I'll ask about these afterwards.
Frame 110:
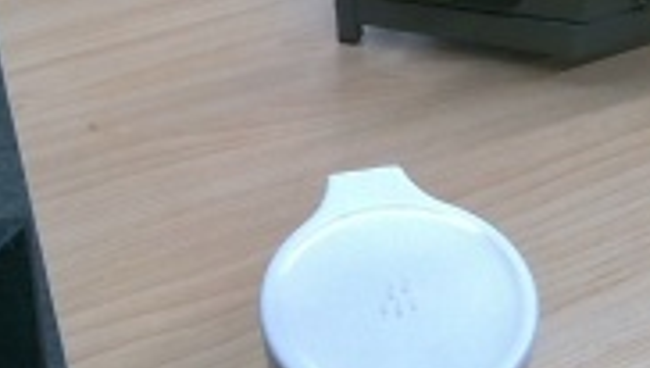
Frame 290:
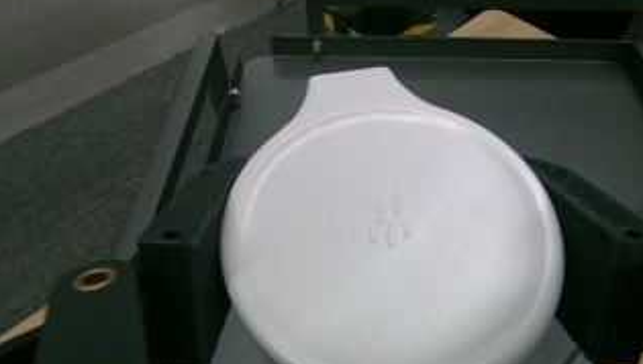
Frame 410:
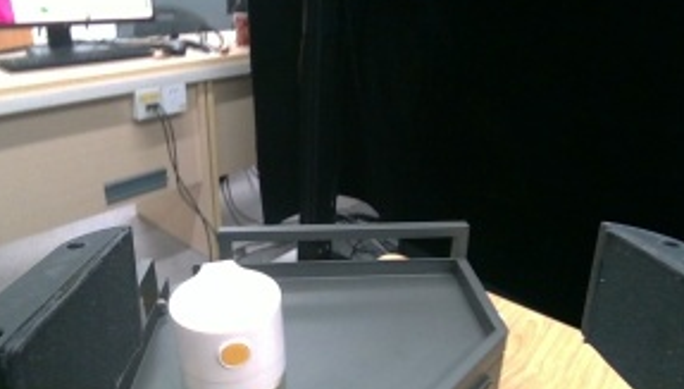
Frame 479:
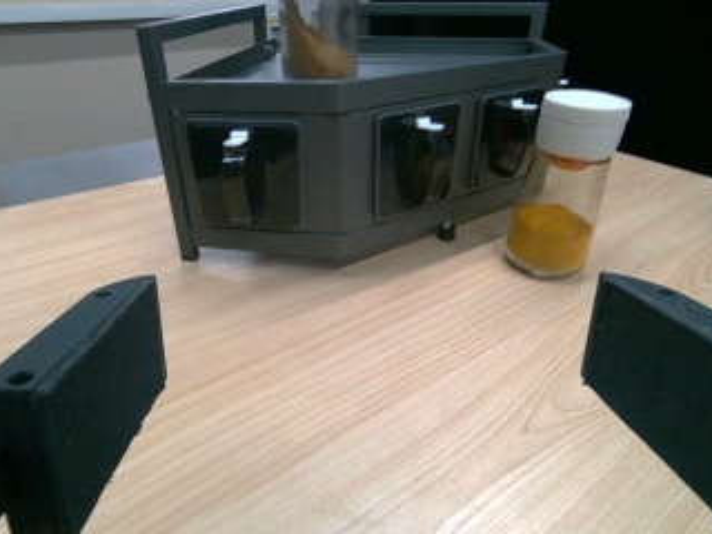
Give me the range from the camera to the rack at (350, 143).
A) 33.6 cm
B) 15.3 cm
A) 33.6 cm
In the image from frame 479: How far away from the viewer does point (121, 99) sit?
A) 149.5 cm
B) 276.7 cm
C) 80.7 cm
A) 149.5 cm
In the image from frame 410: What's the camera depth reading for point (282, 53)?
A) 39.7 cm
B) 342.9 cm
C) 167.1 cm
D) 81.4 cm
C) 167.1 cm
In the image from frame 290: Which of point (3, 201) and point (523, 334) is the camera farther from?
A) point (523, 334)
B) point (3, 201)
B) point (3, 201)
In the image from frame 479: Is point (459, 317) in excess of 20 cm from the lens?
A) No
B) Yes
B) Yes
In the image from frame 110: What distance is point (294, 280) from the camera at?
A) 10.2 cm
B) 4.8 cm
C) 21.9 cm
C) 21.9 cm
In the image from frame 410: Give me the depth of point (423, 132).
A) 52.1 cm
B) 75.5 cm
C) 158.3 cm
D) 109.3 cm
C) 158.3 cm
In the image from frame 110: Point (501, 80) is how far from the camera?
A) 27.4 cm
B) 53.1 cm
B) 53.1 cm
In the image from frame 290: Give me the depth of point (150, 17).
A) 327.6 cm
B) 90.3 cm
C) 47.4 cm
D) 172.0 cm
D) 172.0 cm
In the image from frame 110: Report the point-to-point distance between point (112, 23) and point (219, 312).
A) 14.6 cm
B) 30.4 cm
B) 30.4 cm
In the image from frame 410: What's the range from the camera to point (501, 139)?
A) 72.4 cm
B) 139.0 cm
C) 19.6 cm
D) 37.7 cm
B) 139.0 cm
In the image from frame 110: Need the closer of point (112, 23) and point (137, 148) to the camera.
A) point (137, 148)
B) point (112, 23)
A) point (137, 148)
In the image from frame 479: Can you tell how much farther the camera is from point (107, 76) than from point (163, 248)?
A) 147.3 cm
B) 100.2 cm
B) 100.2 cm
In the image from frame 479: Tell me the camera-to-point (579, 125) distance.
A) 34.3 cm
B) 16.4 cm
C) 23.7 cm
A) 34.3 cm
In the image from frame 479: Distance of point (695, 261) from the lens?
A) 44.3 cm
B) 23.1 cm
A) 44.3 cm
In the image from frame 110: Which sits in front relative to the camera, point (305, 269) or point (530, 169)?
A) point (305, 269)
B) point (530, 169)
A) point (305, 269)
